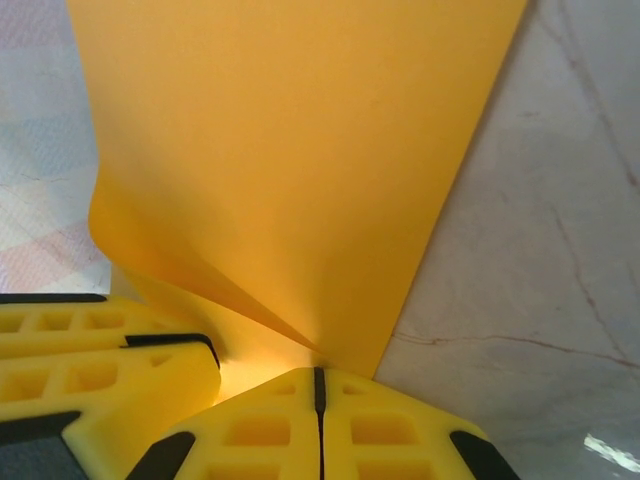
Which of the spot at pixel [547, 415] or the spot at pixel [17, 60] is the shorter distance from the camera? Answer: The spot at pixel [547, 415]
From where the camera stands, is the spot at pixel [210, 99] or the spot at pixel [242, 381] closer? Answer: The spot at pixel [210, 99]
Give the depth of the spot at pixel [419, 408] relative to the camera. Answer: Around 7.0cm
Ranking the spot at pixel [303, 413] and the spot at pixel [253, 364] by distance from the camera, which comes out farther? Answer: The spot at pixel [253, 364]
